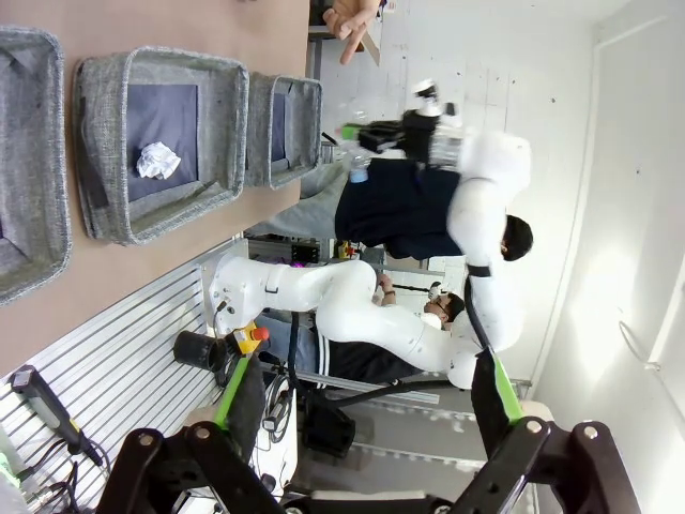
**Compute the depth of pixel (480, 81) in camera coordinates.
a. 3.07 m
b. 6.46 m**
a

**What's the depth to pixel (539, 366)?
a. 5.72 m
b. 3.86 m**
b

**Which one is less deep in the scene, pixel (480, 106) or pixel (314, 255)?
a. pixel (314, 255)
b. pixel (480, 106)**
a

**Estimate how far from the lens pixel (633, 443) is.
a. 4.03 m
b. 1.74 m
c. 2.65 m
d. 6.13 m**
b

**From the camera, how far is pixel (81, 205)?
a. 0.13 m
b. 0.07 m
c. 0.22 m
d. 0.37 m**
d

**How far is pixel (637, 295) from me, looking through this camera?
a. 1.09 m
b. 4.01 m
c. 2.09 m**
c

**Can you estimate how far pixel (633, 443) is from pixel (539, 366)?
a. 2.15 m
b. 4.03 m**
a

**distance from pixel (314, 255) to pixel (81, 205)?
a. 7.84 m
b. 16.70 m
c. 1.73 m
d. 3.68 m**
c

